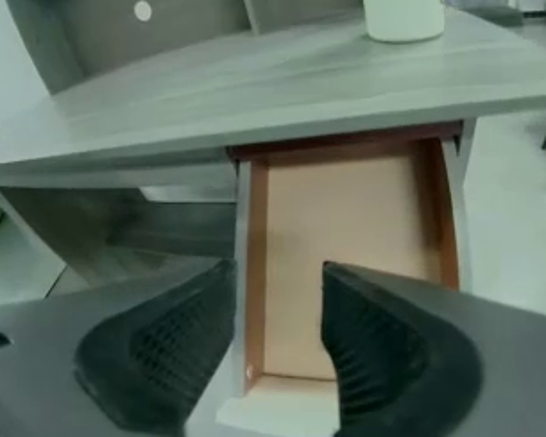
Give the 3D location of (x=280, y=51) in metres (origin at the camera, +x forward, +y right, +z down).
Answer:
(0.270, 0.008, -0.192)

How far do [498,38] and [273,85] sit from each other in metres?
0.219

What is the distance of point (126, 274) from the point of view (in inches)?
33.82

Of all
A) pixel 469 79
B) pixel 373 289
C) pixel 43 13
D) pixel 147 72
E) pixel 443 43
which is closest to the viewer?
pixel 373 289

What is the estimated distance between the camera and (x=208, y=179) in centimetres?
26.6

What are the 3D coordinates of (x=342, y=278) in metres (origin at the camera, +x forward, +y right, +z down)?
(0.096, 0.024, 0.022)

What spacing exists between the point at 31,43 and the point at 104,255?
24.53 inches

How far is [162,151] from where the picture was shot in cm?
18.9

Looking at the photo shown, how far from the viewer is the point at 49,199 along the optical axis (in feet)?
1.868

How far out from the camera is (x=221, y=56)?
1.070 ft

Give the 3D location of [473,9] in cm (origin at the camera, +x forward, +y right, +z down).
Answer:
(173.4, 205.1, -190.2)

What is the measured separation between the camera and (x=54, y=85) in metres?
0.533

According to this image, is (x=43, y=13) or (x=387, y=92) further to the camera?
(x=43, y=13)

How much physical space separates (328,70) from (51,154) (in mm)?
286

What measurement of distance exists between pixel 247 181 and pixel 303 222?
7.7cm

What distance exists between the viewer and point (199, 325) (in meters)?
0.092

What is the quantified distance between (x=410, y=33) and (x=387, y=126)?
0.139 meters

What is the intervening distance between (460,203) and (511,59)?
0.118 metres

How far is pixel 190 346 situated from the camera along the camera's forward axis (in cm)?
8.8

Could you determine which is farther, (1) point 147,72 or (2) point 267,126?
(1) point 147,72

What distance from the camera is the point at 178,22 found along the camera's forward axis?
0.466 meters

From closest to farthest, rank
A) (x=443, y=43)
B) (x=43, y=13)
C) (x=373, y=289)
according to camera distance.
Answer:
1. (x=373, y=289)
2. (x=443, y=43)
3. (x=43, y=13)

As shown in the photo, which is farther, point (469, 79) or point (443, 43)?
point (443, 43)
